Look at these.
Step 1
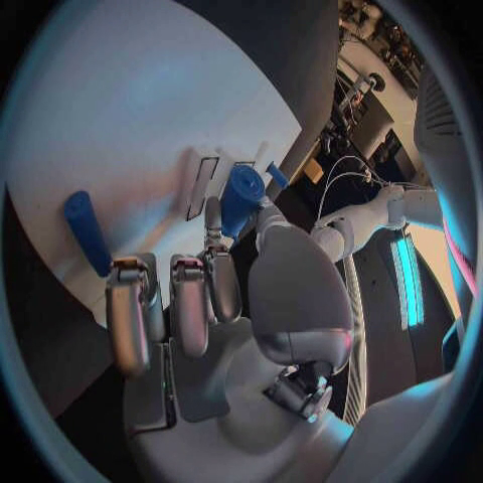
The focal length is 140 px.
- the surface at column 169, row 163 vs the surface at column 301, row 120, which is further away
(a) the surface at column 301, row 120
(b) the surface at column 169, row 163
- (a)
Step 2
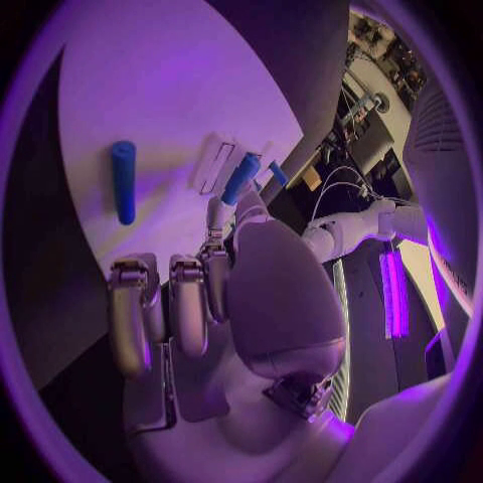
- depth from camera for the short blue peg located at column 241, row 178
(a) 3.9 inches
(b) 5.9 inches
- (b)
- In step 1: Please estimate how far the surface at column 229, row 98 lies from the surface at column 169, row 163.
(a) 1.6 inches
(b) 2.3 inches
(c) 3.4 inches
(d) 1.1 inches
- (b)
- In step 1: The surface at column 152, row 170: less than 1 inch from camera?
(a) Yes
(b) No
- (b)
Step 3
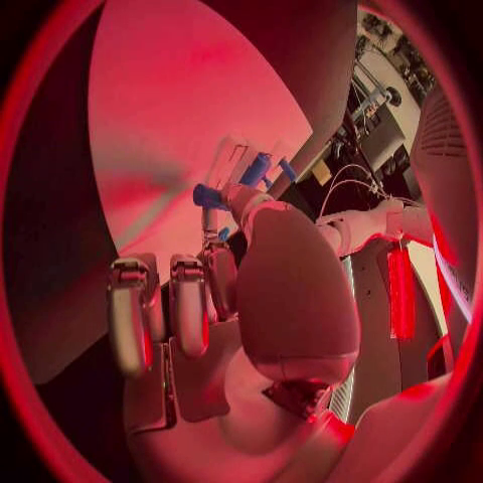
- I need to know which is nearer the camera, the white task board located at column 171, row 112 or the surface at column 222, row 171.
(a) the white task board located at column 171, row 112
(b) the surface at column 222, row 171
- (a)
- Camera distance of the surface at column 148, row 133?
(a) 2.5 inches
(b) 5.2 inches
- (a)
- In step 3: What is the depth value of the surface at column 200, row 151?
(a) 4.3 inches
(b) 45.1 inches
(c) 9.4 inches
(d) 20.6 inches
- (a)
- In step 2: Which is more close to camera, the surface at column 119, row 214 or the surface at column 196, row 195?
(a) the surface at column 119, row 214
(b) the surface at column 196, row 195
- (a)
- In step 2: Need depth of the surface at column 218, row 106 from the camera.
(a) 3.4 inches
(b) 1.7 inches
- (a)
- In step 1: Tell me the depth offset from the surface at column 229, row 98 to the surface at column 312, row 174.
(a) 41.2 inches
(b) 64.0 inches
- (b)
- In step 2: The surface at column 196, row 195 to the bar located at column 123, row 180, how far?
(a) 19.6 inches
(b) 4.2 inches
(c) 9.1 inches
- (b)
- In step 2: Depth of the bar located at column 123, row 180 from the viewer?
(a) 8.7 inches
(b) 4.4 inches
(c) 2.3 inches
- (c)
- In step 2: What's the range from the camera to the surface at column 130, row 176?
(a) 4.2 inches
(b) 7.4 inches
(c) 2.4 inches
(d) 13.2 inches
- (c)
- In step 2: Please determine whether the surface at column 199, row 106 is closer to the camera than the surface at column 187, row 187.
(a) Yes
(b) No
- (a)
